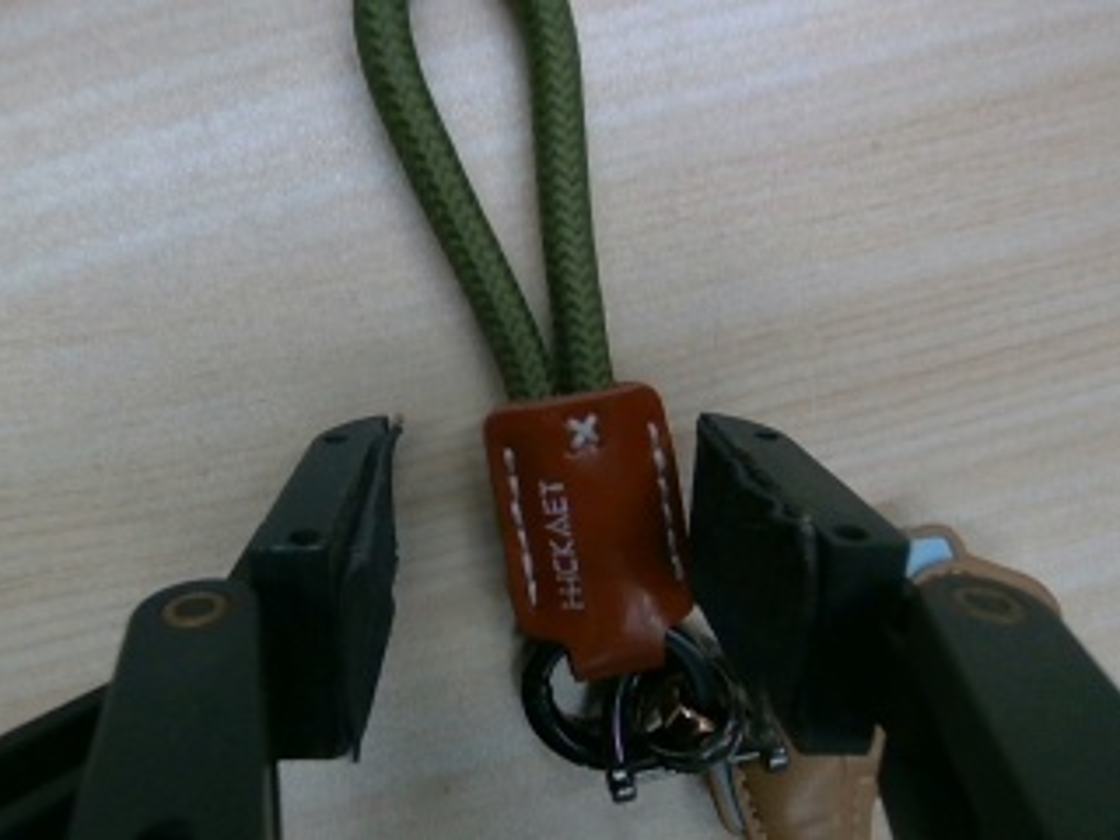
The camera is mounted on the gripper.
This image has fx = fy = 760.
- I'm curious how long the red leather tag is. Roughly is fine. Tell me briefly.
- 38 mm.
